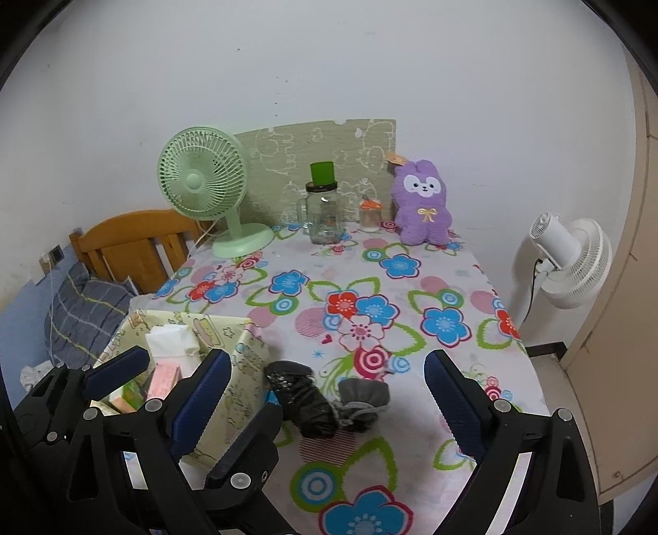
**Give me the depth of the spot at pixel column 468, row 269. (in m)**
Approx. 0.456 m

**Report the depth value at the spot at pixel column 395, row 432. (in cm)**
Approx. 22.9 cm

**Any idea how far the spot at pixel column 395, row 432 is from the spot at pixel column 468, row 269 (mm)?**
Approx. 362 mm

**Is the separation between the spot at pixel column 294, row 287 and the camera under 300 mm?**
Nope

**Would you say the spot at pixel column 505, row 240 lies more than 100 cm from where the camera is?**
Nope

